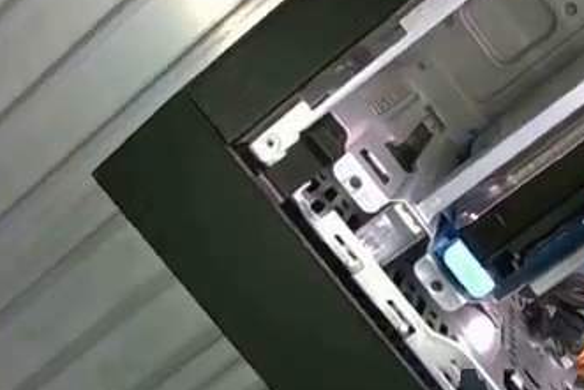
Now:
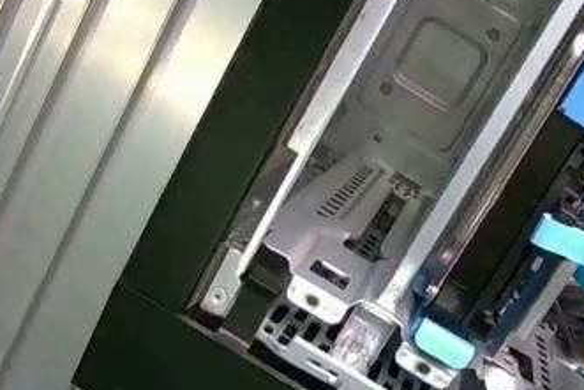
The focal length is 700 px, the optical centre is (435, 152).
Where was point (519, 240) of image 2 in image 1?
[576, 197]
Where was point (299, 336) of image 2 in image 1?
[331, 210]
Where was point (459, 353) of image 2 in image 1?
[479, 283]
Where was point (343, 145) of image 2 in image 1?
hidden
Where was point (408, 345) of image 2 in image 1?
[430, 259]
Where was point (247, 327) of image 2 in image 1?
[289, 182]
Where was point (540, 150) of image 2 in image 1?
out of view
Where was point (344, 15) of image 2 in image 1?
out of view
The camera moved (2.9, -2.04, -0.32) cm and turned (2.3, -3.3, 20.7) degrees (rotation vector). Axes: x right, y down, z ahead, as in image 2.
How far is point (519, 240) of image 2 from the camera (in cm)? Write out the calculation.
In image 1: (576, 197)
Lens distortion: small
With the camera's turn undone = (576, 197) rotated by (-2.3, 3.3, -20.7) degrees = (630, 165)
Disparity in x = 630 − 519 = 111 px
Pixels from centre = 630 − 435 = 195 px
Depth = (focal length × move right − pixels from centre × move ahead) / disparity = (700 × 2.9 − 195 × (-0.32)) / 111 = (2030 − (-62.4)) / 111 = 2092.4 / 111 = 18.9 cm
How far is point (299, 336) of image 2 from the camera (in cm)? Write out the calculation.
In image 1: (331, 210)
Lens distortion: small
With the camera's turn undone = (331, 210) rotated by (-2.3, 3.3, -20.7) degrees = (403, 263)
Disparity in x = 403 − 299 = 104 px
Pixels from centre = 403 − 435 = -32 px
Depth = (focal length × move right − pixels from centre × move ahead) / disparity = (700 × 2.9 − (-32) × (-0.32)) / 104 = (2030 − 10.24) / 104 = 2019.76 / 104 = 19.4 cm
